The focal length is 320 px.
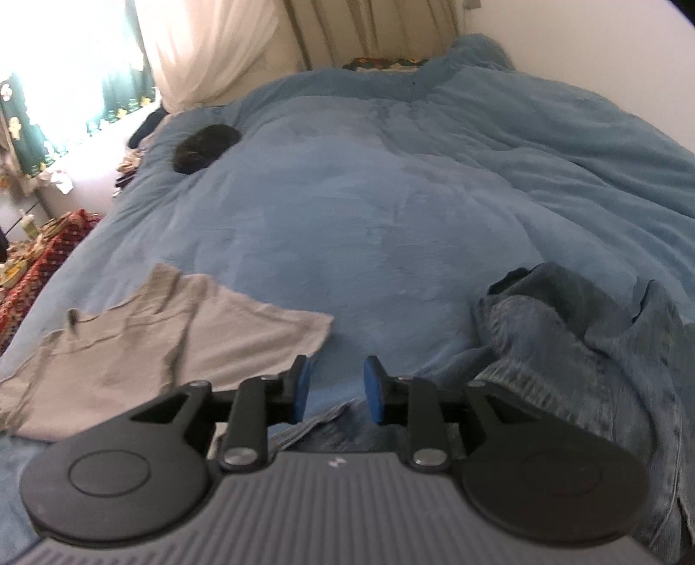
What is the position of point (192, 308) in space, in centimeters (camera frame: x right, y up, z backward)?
(-15.5, -2.3, -32.0)

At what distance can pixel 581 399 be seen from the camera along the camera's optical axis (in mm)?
112

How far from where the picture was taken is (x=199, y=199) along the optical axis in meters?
0.560

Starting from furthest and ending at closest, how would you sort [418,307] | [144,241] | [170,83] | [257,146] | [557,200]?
[170,83], [257,146], [144,241], [557,200], [418,307]

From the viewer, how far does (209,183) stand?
24.14 inches

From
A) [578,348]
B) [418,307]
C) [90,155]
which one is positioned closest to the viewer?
[578,348]

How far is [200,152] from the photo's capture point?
994 millimetres

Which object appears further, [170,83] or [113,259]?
[170,83]

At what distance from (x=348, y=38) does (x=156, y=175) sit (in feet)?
3.521

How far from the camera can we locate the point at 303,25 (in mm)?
1137

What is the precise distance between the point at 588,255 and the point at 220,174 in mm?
650

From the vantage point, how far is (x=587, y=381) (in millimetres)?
121

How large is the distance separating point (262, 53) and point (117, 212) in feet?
3.694

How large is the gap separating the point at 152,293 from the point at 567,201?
0.615 meters

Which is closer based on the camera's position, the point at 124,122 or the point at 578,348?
the point at 578,348

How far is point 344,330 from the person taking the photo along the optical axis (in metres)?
0.242

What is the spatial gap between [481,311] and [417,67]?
4.685 feet

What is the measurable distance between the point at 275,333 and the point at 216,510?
0.213m

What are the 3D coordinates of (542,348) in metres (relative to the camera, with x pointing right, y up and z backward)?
(0.106, -0.032, -0.141)

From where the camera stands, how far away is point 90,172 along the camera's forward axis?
1749 mm

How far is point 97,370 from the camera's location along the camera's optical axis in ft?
1.011

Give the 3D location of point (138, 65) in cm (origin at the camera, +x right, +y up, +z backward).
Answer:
(-114.0, 126.3, -124.6)
